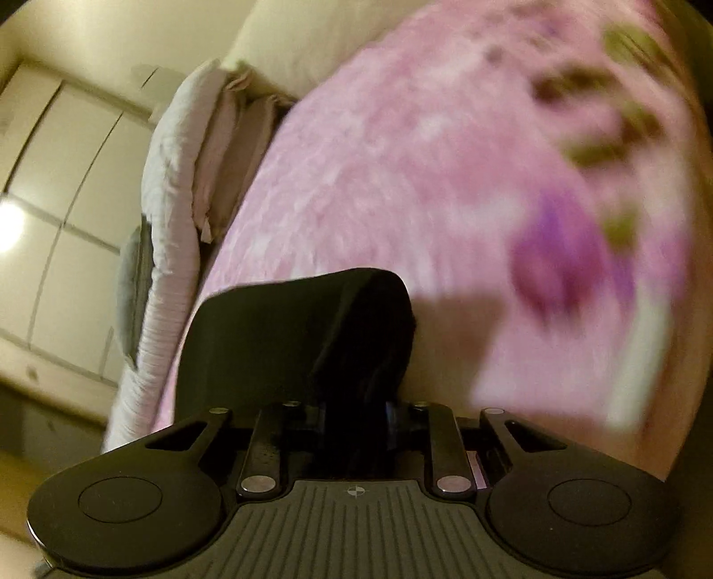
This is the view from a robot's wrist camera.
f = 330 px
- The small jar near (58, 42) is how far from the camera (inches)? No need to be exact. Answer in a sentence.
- The camera can't see the small jar from here.
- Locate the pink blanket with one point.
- (401, 177)
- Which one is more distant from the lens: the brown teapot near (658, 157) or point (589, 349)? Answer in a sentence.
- I don't see any brown teapot in this image.
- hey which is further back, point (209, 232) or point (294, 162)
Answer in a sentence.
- Between point (209, 232) and point (294, 162), the object deeper in the scene is point (209, 232).
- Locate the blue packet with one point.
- This photo doesn't show any blue packet.
